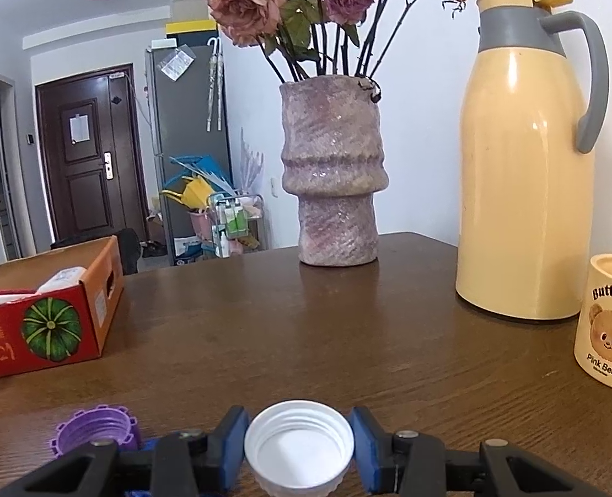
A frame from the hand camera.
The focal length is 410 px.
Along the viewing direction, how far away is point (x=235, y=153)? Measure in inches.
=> roughly 107.7 inches
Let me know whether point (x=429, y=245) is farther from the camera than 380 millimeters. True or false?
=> true
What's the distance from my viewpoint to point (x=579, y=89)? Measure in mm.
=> roughly 289 millimeters
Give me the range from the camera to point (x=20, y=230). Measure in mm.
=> roughly 3268 millimeters
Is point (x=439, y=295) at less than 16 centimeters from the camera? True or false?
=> false
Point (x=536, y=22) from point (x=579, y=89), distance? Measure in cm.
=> roughly 7.1 centimeters
